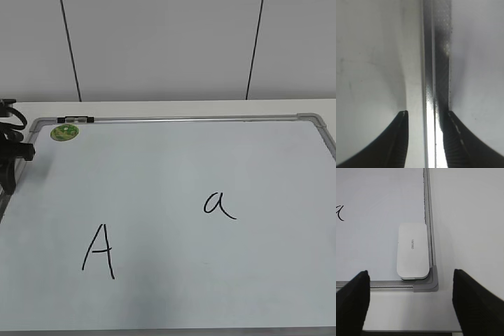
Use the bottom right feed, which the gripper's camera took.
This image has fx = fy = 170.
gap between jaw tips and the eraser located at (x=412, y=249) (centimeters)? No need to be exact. 23 cm.
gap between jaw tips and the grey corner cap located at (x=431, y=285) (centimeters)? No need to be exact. 21 cm.
